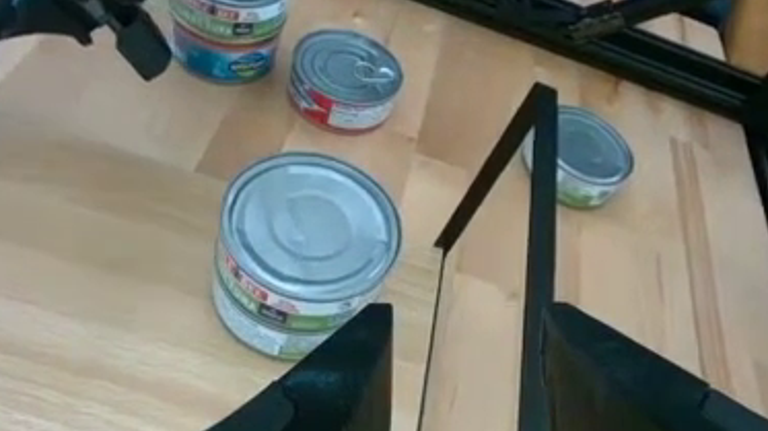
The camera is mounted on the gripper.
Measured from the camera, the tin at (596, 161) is 0.53 metres away.
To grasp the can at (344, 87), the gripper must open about 0.08 metres.
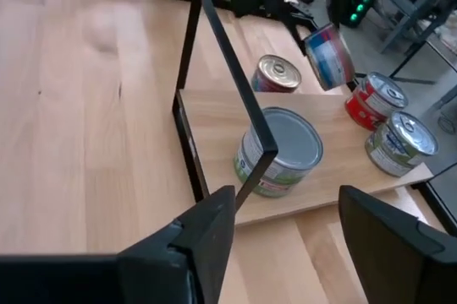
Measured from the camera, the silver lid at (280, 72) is 0.49 metres away.
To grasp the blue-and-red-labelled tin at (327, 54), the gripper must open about 0.05 metres.
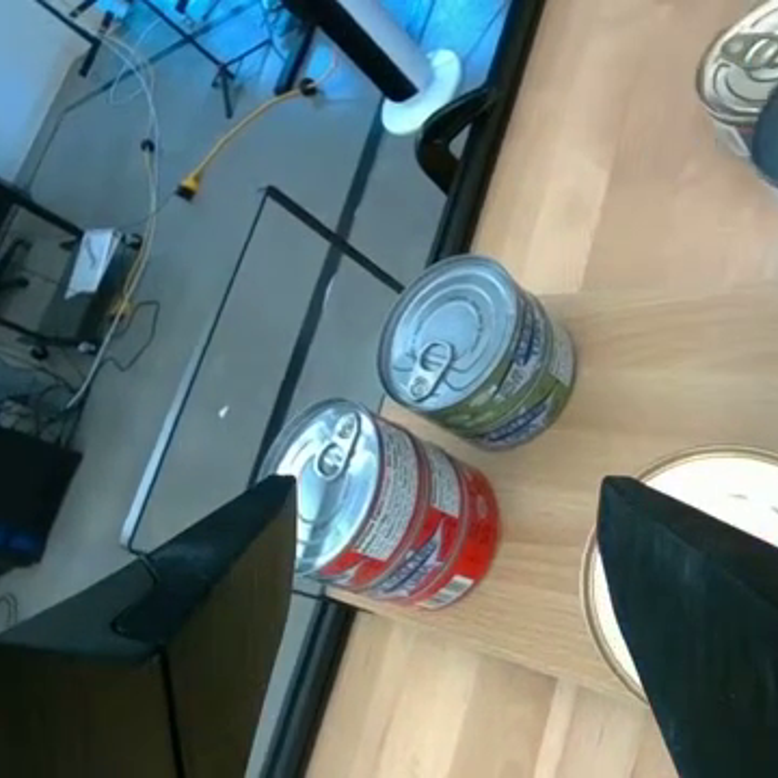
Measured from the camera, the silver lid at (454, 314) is 0.35 metres away.
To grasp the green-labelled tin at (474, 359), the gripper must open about 0.10 metres.
